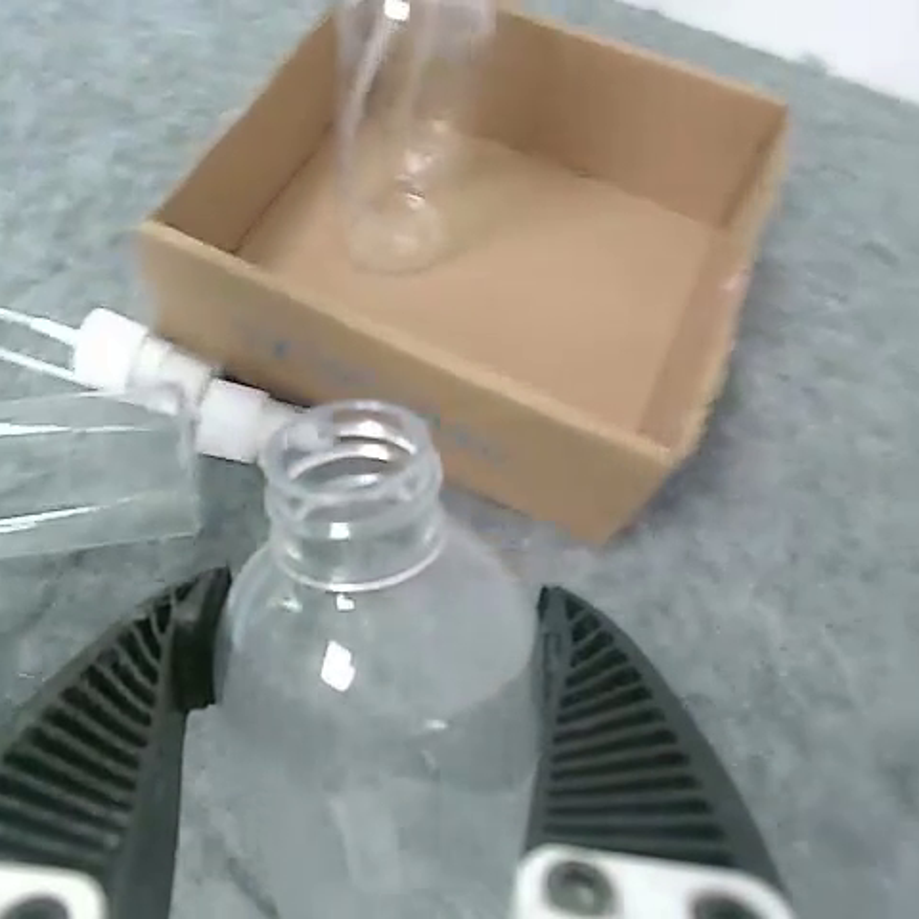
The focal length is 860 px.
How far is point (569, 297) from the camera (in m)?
0.314
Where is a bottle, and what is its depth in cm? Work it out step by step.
Pixel: (380, 671)
Endpoints: (217, 660), (537, 660)
Apparent size = 537 − 217 = 320 px
Physical size ≈ 4.4 cm
Distance from the camera = focal length × physical size / apparent size = 860 × 4.4 / 320 = 11.8 cm
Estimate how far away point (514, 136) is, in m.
0.341
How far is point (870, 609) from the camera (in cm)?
25.4
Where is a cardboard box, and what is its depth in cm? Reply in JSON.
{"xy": [561, 349], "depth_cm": 30.1}
